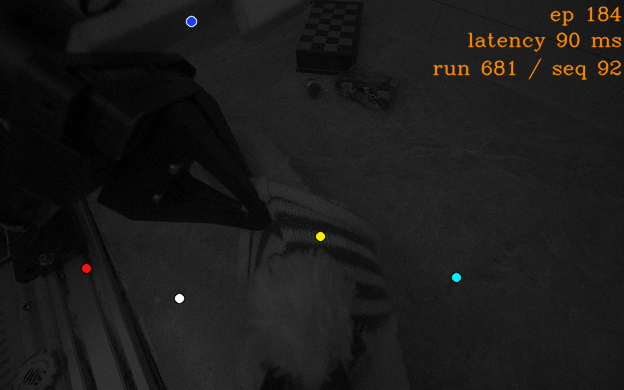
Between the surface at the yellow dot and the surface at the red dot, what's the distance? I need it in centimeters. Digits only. 31.9
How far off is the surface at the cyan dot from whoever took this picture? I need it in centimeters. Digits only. 25.9
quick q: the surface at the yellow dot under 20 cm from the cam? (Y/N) Y
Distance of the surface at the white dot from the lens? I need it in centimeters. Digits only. 25.5
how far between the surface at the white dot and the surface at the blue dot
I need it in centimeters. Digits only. 25.3
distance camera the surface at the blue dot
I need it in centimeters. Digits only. 9.4
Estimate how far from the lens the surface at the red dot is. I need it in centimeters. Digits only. 27.3
